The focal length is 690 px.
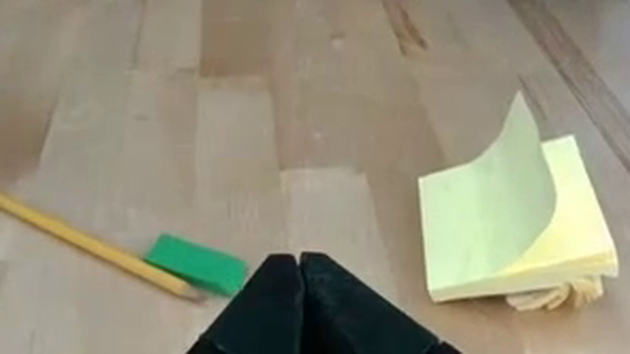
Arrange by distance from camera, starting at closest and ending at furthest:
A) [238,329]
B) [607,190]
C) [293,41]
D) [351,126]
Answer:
1. [238,329]
2. [607,190]
3. [351,126]
4. [293,41]

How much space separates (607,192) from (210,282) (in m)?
0.214

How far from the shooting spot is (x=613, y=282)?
335 mm

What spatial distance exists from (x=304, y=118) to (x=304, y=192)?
6.8 cm

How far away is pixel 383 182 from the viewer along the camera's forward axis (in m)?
0.384

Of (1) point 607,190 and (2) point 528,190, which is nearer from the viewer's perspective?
(2) point 528,190

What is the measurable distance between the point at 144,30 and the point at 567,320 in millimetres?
350

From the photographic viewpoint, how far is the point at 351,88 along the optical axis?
45.2cm

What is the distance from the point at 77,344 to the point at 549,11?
412 mm

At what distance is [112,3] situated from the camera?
0.541 metres

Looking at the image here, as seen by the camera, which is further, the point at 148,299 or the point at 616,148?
the point at 616,148

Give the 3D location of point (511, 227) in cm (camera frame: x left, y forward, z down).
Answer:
(-8.4, 31.5, 2.2)

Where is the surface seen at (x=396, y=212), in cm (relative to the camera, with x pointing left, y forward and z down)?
(-4.0, 36.7, 1.8)

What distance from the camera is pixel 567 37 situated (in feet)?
1.652

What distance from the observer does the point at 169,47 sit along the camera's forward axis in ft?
1.604

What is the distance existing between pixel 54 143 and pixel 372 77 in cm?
20.8

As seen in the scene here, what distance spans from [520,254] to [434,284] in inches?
1.61

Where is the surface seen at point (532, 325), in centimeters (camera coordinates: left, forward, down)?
(-9.3, 31.5, 6.5)

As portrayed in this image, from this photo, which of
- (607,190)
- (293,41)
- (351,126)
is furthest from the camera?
(293,41)

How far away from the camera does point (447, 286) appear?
31.9 cm

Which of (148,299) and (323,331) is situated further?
(148,299)

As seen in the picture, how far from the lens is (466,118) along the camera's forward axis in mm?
429

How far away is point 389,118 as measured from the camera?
1.405ft
